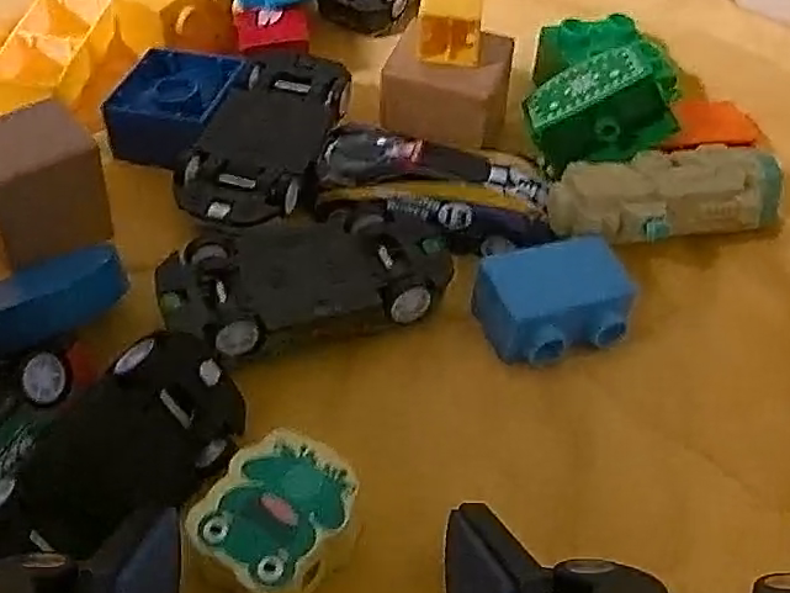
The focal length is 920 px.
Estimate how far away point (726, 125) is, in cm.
23.7
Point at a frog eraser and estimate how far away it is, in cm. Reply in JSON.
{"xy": [274, 523], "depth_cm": 16.1}
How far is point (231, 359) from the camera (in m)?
0.200
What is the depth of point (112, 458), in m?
0.168
